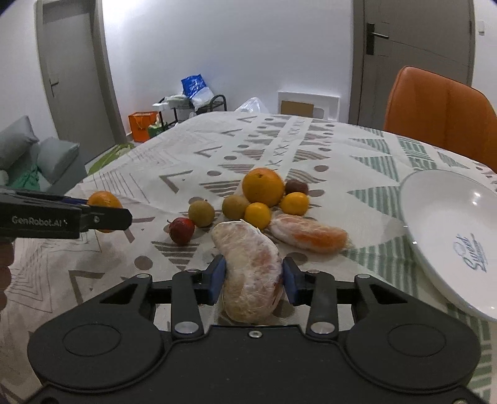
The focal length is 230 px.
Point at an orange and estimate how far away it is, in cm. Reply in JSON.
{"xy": [263, 185], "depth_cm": 22.6}
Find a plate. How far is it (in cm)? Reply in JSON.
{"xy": [449, 212], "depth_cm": 20.2}
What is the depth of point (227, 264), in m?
0.132
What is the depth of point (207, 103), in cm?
174.1
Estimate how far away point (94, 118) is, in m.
2.049
